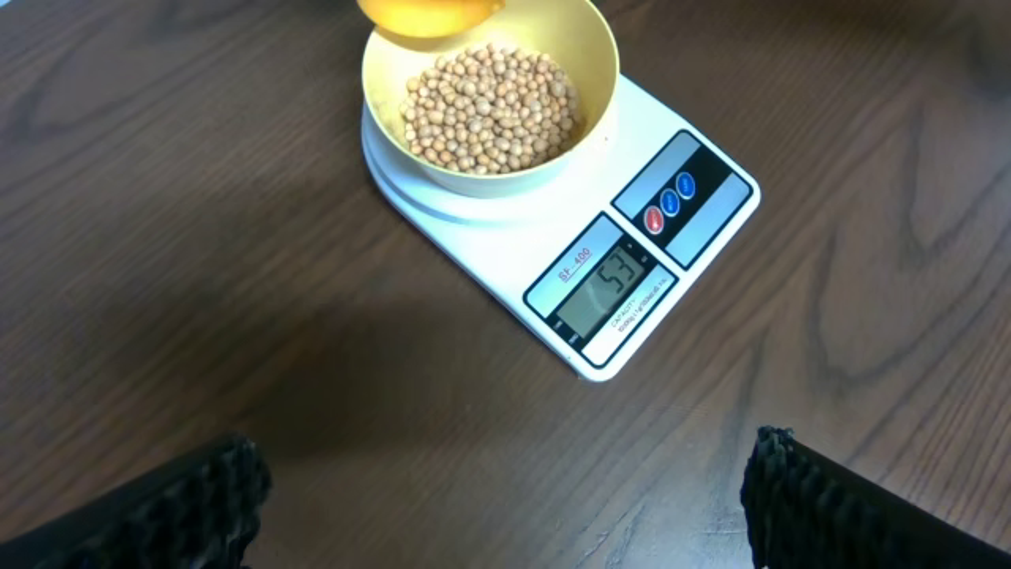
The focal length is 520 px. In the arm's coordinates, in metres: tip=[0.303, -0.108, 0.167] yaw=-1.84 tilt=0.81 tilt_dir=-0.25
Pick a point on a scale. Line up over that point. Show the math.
Scale: pixel (588, 250)
Where the gripper would land: (513, 472)
Offset right in the image: about 0.039 m
Offset up in the image: about 0.111 m
Image right, in the arm's axes = (cos(yaw), sin(yaw)) = (cos(-1.84), sin(-1.84)) = (-0.266, -0.964)
Image up, in the arm's axes = (-sin(yaw), cos(yaw)) = (0.964, -0.266)
Move = offset right * image right + offset up * image up = 0.039 * (-0.266, -0.964) + 0.111 * (0.964, -0.266) = (0.097, -0.067) m
Target = tip + move = (0.303, -0.108) + (0.097, -0.067) = (0.400, -0.175) m
Distance to move = sqrt(0.097^2 + (-0.067)^2) = 0.118 m
Already lined up (within 0.02 m)? 0.118 >= 0.02, so no
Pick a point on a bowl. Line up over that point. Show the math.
Bowl: pixel (559, 29)
Where the gripper would land: (513, 472)
Offset right in the image: about 0.023 m
Offset up in the image: about 0.217 m
Image right, in the arm's axes = (cos(yaw), sin(yaw)) = (cos(-1.84), sin(-1.84)) = (-0.266, -0.964)
Image up, in the arm's axes = (-sin(yaw), cos(yaw)) = (0.964, -0.266)
Move = offset right * image right + offset up * image up = 0.023 * (-0.266, -0.964) + 0.217 * (0.964, -0.266) = (0.203, -0.080) m
Target = tip + move = (0.303, -0.108) + (0.203, -0.080) = (0.506, -0.188) m
Distance to move = sqrt(0.203^2 + (-0.080)^2) = 0.218 m
Already lined up (within 0.02 m)? 0.218 >= 0.02, so no
